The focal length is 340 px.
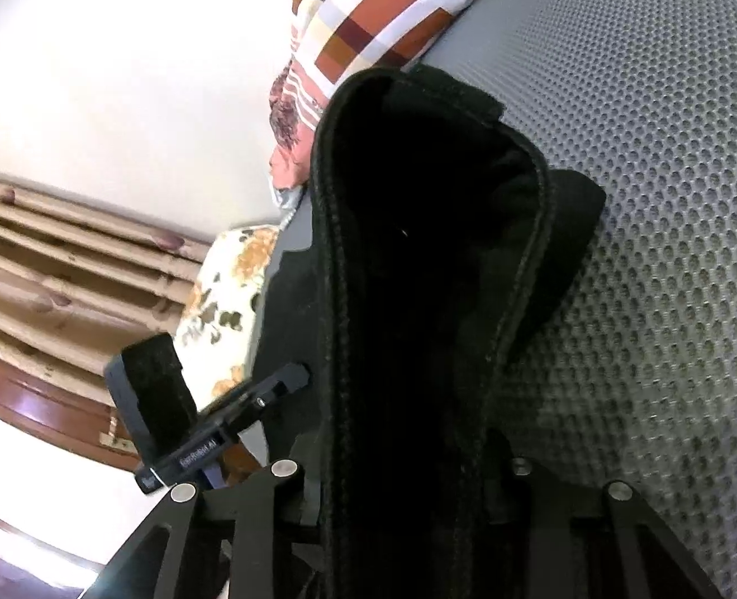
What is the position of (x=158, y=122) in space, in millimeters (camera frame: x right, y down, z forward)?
(-578, -477, 714)

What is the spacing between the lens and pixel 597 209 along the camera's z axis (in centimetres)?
11.1

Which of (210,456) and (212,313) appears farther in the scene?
(212,313)

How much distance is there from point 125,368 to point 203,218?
110.8 cm

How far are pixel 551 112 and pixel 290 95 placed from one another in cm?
47.5

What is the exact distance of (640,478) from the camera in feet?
0.241

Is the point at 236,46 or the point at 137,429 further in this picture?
the point at 236,46

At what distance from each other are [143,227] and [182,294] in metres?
0.329

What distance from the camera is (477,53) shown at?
0.793 feet

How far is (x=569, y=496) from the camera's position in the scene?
0.194 ft

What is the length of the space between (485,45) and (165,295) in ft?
4.145

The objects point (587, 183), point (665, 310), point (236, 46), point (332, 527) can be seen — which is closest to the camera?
point (332, 527)

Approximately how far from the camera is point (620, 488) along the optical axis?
0.056 m

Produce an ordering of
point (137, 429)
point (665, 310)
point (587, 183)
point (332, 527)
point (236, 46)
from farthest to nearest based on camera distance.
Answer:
point (236, 46)
point (137, 429)
point (587, 183)
point (665, 310)
point (332, 527)

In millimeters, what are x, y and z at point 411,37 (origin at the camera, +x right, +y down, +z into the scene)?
(44, -320, 328)

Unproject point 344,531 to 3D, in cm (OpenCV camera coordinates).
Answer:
(-0.6, 4.8, 6.0)

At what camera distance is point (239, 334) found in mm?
865

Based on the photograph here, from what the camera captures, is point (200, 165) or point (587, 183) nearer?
point (587, 183)

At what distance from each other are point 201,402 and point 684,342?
96.6 cm

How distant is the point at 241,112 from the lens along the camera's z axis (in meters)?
0.695

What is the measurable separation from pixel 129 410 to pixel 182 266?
1.178m

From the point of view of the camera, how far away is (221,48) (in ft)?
1.714

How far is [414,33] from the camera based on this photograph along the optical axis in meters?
0.325
